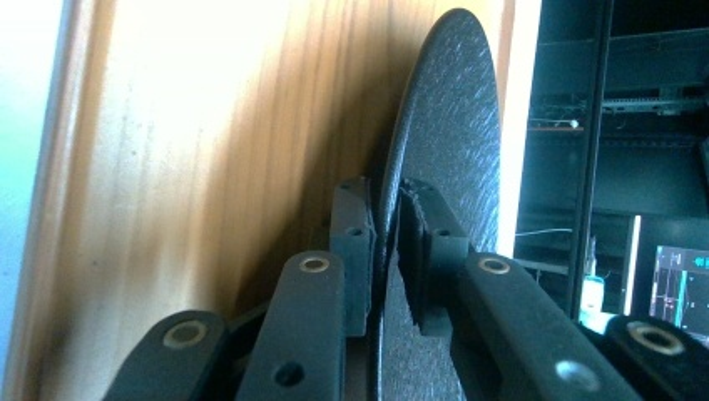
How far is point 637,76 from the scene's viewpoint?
1319 mm

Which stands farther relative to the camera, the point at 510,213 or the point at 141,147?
the point at 510,213

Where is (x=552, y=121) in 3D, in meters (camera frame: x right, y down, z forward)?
(0.973, -0.392, 1.757)

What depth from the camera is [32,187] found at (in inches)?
2.36

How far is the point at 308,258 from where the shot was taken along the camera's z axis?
76 mm

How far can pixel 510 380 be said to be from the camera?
0.171 ft

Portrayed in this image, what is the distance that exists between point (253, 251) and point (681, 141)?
217.4cm

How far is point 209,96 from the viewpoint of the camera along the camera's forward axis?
0.277 feet

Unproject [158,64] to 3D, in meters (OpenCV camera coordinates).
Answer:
(-0.040, -0.028, 0.074)

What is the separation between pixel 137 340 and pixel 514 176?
39.1 cm

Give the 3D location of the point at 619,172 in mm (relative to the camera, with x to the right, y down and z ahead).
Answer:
(1217, -131, 1643)

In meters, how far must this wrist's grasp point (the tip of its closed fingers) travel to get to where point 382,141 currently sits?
0.047

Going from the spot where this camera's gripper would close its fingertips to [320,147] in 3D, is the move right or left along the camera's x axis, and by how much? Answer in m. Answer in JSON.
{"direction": "left", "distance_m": 0.020}

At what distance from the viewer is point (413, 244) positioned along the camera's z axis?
0.087 m

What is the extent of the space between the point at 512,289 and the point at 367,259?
0.029m

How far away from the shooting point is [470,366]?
0.068 meters

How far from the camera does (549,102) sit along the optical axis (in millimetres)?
1677

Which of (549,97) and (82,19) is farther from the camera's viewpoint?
(549,97)

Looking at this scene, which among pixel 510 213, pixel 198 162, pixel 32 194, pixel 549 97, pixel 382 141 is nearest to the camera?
pixel 32 194

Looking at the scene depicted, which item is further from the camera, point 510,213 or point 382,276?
point 510,213

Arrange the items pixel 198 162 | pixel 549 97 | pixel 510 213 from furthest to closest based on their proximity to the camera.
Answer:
pixel 549 97
pixel 510 213
pixel 198 162

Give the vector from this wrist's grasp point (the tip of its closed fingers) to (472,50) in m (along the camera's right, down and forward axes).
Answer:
(0.050, -0.082, 0.065)

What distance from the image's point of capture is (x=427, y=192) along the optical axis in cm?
10.0

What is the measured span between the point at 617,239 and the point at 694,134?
24.32 inches

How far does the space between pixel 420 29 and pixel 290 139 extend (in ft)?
0.339

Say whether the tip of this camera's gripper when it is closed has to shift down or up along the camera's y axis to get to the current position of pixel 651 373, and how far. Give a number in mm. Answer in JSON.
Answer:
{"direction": "down", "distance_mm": 16}
